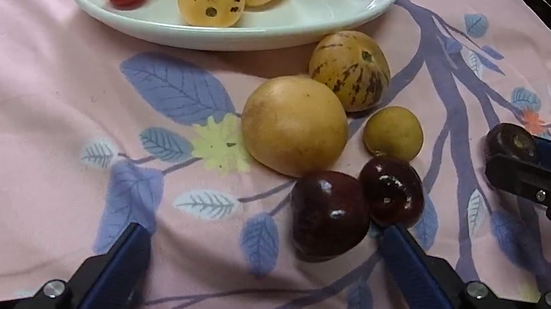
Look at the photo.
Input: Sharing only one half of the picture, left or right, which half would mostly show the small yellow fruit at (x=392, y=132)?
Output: Right.
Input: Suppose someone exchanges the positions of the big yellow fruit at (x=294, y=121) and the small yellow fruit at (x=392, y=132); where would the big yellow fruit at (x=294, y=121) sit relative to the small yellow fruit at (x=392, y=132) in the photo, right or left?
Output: Right.
